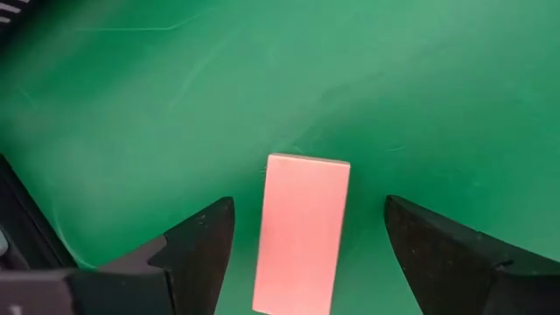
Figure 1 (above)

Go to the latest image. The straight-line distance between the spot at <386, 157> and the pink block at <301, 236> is 4.6 cm.
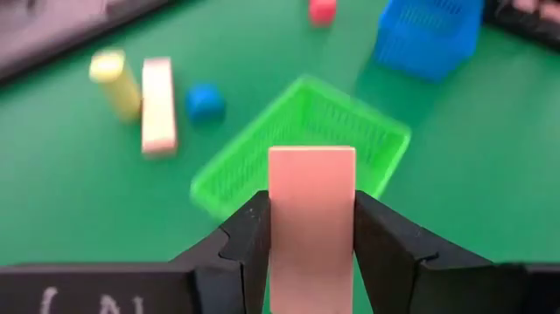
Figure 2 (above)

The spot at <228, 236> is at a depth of 7.1 cm.
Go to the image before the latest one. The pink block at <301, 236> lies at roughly 10.3 cm from the camera.
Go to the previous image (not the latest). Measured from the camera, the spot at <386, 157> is 11.2 cm away.
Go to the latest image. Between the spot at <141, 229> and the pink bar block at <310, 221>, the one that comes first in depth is the pink bar block at <310, 221>.
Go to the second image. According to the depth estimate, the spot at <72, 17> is 38.6 cm from the camera.
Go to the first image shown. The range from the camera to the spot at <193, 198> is 12.8 cm.
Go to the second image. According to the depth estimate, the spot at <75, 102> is 31.1 cm from the camera.
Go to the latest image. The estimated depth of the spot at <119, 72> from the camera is 25.6 cm.
